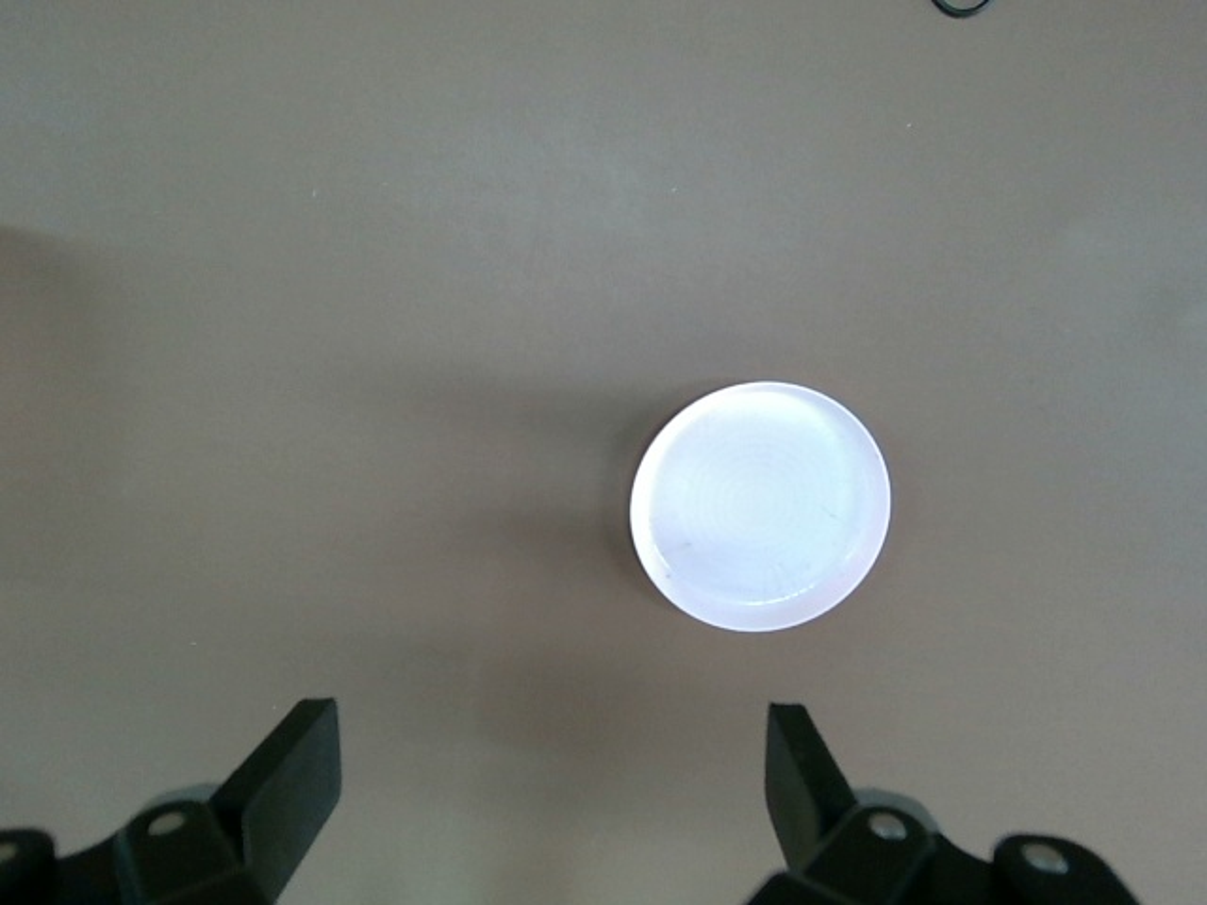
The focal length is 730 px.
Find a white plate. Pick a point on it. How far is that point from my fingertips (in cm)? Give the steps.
Where the fingertips would meet: at (560, 721), depth ~ 16.4 cm
White plate: at (760, 489), depth ~ 53.5 cm
Ahead = object depth - fingertip depth = 53.5 - 16.4 = 37.1 cm
Right of the fingertips ~ 12.2 cm
Down from the fingertips ~ -3.5 cm
Distance = sqrt(ahead**2 + right**2 + down**2) = sqrt(37.1**2 + 12.2**2 + (-3.5)**2) = 39.2 cm
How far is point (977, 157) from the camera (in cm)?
49.1
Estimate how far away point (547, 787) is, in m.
0.596
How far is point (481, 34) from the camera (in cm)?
47.4
